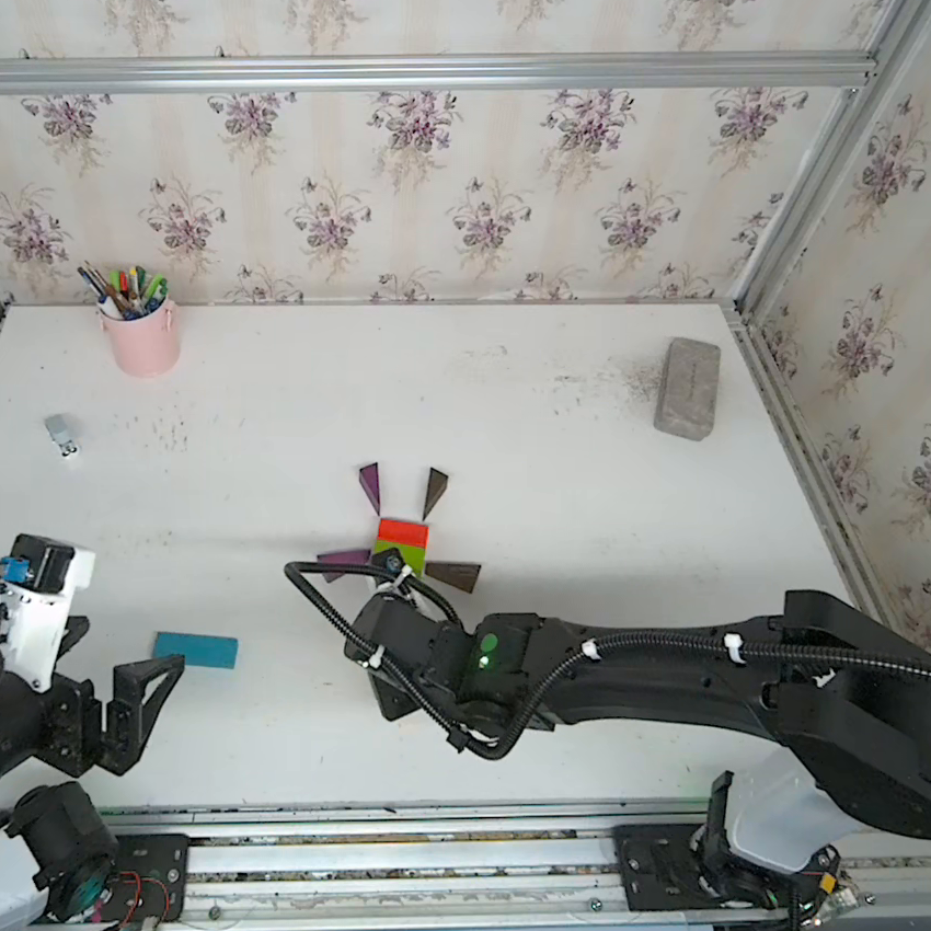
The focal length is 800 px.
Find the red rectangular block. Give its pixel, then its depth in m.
(391, 531), 0.961 m
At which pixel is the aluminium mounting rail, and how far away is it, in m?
(277, 868), 0.757 m
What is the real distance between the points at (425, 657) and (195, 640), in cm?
34.3
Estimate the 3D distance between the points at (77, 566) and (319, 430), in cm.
58.1
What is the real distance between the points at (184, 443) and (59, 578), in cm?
55.3
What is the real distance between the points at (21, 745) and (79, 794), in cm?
24.8
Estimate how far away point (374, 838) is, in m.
0.775
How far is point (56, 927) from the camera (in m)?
0.654
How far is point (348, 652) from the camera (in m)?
0.662
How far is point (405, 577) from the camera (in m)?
0.737
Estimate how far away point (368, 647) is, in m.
0.623
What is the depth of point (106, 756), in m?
0.517
